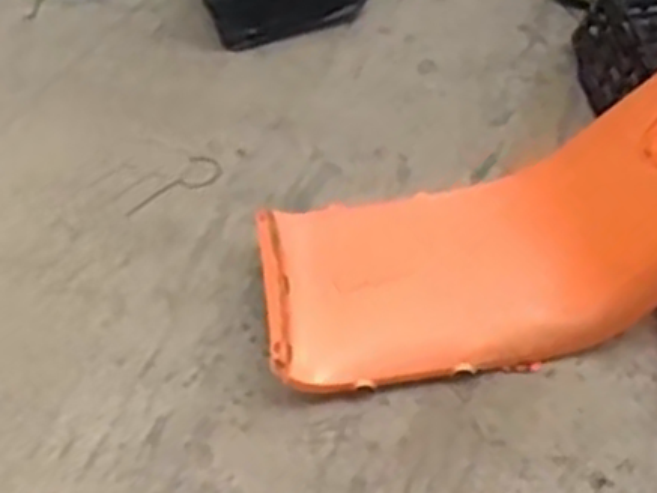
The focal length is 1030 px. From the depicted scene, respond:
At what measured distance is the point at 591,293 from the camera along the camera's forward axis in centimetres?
126.7

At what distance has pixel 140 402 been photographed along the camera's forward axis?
1.335 metres

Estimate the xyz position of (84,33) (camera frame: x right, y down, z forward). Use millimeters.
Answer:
(-399, -356, 1861)

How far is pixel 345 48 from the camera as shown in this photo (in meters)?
1.737

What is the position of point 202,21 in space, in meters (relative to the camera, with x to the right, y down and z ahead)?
(-0.202, -0.377, 1.827)

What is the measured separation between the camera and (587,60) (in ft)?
5.220

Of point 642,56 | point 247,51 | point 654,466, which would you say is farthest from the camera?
point 247,51

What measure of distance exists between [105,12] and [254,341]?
0.792 meters

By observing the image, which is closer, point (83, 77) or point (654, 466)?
point (654, 466)

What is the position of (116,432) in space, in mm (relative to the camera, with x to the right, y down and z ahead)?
(-254, 231, 1311)

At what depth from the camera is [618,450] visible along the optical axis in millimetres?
1164

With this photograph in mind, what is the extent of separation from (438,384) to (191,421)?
0.308 metres

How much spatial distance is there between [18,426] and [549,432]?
0.656m

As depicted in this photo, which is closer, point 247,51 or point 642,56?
point 642,56

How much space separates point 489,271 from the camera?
1317mm

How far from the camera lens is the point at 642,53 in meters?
1.427

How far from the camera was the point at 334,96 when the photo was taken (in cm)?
163.8

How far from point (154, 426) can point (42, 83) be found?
0.732 m

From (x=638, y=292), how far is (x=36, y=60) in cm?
110.0

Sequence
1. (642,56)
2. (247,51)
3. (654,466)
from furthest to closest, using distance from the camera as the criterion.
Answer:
1. (247,51)
2. (642,56)
3. (654,466)

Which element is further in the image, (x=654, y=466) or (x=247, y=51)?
(x=247, y=51)

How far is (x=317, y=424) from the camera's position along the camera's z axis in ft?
4.113

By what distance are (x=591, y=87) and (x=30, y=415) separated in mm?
922
